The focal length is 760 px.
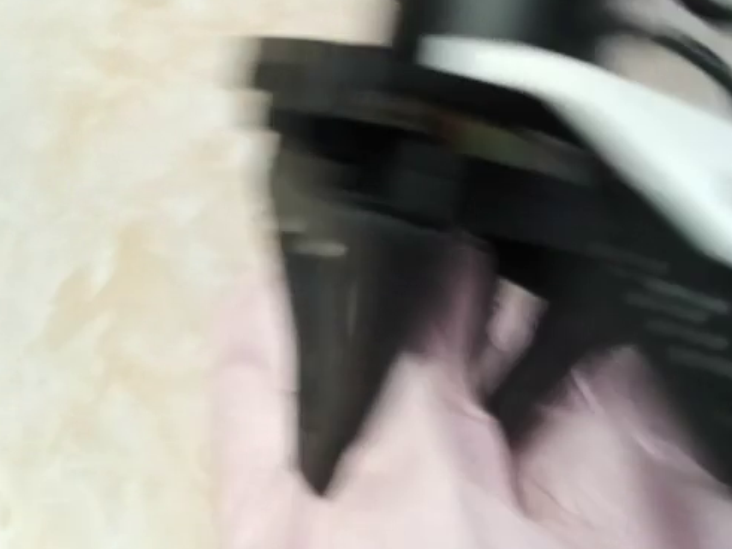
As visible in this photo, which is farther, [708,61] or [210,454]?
[708,61]

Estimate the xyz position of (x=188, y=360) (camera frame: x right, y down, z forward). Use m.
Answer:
(-0.052, 0.025, 0.222)

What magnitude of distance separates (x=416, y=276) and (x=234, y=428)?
0.311 feet

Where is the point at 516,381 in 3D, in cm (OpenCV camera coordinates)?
(3.6, 2.6, 17.9)

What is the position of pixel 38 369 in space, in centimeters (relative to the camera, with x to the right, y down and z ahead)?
(-9.5, 2.8, 20.9)

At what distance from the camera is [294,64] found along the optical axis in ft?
0.505

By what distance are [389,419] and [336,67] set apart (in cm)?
7.7

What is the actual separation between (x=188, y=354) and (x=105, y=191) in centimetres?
6.2

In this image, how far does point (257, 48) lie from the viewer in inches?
6.79

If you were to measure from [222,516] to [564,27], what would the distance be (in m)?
0.152

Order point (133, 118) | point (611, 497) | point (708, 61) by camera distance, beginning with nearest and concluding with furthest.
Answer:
point (611, 497)
point (133, 118)
point (708, 61)

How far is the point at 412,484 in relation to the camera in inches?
6.65

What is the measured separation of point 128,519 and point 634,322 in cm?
15.0

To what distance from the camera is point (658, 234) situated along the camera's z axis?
0.104 meters

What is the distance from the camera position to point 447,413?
0.172 metres

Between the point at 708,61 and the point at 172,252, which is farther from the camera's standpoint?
the point at 708,61

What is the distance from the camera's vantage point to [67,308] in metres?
0.219

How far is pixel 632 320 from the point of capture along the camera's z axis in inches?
4.16

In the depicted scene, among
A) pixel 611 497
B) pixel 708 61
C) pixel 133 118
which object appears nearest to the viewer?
pixel 611 497

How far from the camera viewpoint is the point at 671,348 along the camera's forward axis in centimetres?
10.0

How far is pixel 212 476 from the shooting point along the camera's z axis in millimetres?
208

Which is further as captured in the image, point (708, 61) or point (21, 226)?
point (708, 61)

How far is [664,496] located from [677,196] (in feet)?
0.419
